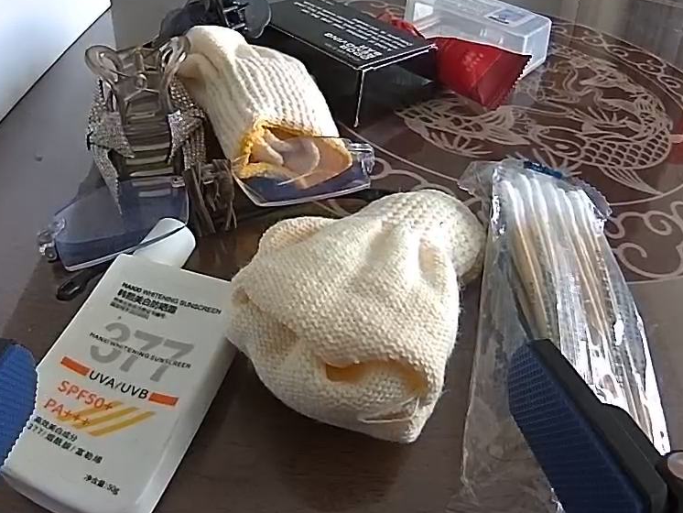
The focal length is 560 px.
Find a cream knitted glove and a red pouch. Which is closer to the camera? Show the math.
Cream knitted glove: pixel (356, 307), depth ≈ 12.5 cm
Red pouch: pixel (480, 69), depth ≈ 27.2 cm
Compare the depths: 12.5 < 27.2
Answer: cream knitted glove
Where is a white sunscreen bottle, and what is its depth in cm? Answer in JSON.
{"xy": [123, 388], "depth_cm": 14.6}
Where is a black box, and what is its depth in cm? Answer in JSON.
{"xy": [356, 46], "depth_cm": 27.5}
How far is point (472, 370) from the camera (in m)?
0.16
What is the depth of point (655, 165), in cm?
25.4
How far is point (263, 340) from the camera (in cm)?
13.8
